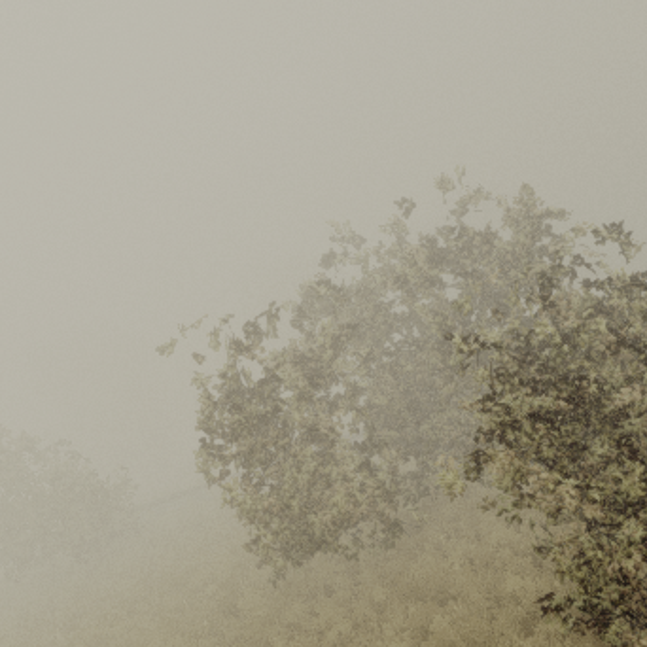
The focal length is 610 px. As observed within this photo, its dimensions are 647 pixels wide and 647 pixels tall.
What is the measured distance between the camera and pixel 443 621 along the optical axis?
31.0 feet

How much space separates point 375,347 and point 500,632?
820cm

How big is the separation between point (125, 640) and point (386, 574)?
249 inches

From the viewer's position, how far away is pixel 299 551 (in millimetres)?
11656

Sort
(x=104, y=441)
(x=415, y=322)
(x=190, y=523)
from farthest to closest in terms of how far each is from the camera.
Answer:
(x=104, y=441) → (x=190, y=523) → (x=415, y=322)

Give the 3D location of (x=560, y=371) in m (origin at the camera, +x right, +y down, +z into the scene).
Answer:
(3.12, 0.61, 8.21)

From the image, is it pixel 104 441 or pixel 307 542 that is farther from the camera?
pixel 104 441

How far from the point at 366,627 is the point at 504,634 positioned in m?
2.64

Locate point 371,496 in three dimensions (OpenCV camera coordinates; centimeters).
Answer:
(91, 335, 1215)

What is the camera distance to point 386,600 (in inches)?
418

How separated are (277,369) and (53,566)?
871 inches

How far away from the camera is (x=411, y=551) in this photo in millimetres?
13002

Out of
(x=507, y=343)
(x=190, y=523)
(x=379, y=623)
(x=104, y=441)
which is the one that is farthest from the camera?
(x=104, y=441)

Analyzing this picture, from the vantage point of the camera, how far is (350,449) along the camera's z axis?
1312 cm

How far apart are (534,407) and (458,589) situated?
5341 millimetres

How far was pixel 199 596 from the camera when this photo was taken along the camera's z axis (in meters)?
15.1

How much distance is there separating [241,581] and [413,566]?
538cm

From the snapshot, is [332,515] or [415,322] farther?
[415,322]

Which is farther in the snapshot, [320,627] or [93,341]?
[93,341]

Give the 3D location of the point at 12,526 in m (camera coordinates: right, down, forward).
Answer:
(-12.77, 8.24, 24.92)
